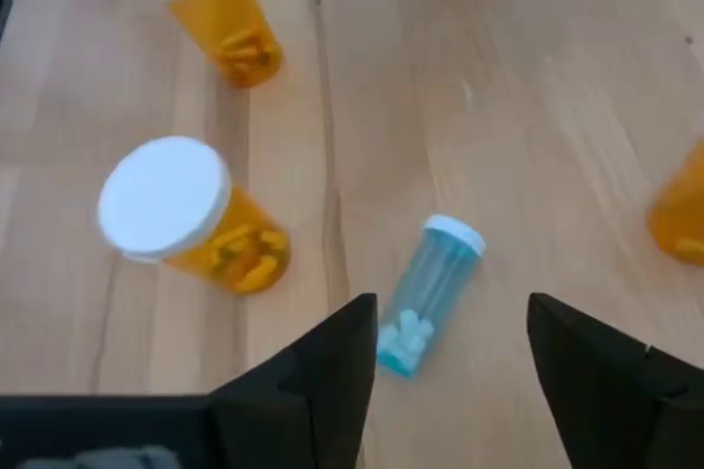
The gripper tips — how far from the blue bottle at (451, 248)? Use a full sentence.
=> Distance from the claw tips to the blue bottle is estimated at 5.7 centimeters.
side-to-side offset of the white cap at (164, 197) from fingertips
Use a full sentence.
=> Compared with the fingertips, the white cap at (164, 197) sits off to the side by 9.2 centimeters to the left.
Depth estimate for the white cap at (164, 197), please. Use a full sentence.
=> In this image, the depth of the white cap at (164, 197) is roughly 13.9 centimeters.
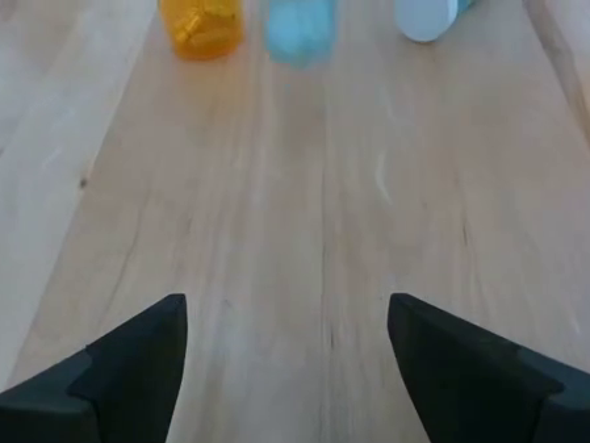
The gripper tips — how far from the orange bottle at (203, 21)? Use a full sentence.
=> Distance from the claw tips to the orange bottle at (203, 21) is estimated at 14.7 centimeters.
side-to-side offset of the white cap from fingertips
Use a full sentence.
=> Compared with the fingertips, the white cap sits off to the side by 6.5 centimeters to the right.
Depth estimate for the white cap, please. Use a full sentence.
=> In this image, the depth of the white cap is roughly 18.7 centimeters.
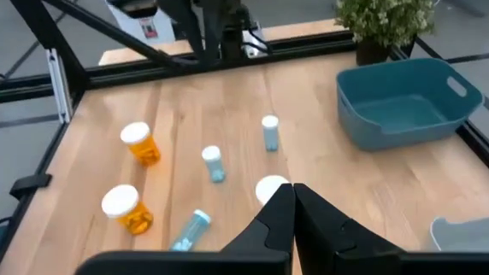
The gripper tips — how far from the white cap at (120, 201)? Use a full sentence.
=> Distance from the claw tips to the white cap at (120, 201) is estimated at 31.4 centimeters.
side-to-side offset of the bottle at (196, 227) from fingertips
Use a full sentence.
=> Compared with the fingertips, the bottle at (196, 227) sits off to the side by 10.2 centimeters to the left.
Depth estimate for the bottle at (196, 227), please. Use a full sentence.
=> In this image, the depth of the bottle at (196, 227) is roughly 37.0 centimeters.
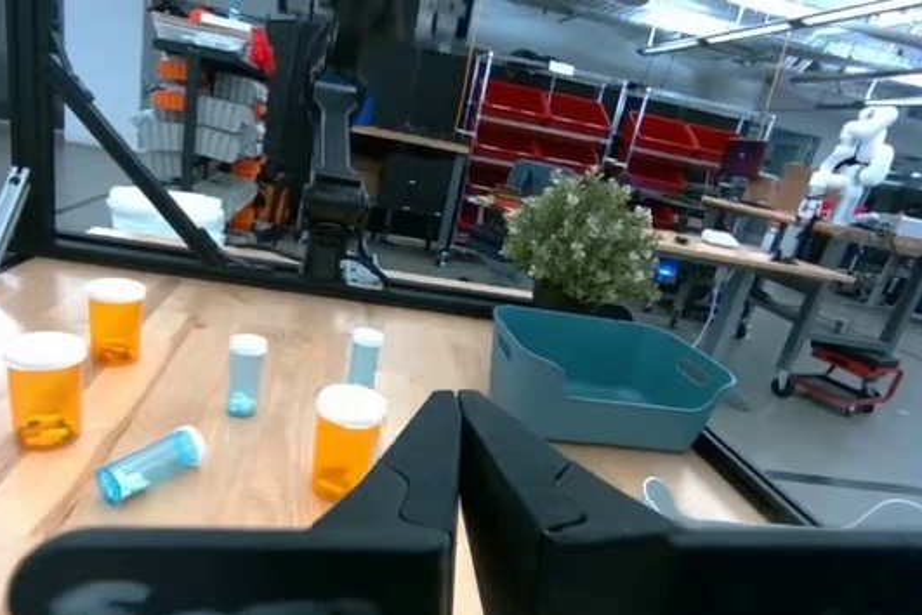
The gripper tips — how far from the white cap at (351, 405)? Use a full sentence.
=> Distance from the claw tips to the white cap at (351, 405) is estimated at 25.3 centimeters.
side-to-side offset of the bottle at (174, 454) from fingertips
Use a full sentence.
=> Compared with the fingertips, the bottle at (174, 454) sits off to the side by 15.2 centimeters to the left.
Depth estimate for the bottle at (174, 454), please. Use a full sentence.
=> In this image, the depth of the bottle at (174, 454) is roughly 35.3 centimeters.
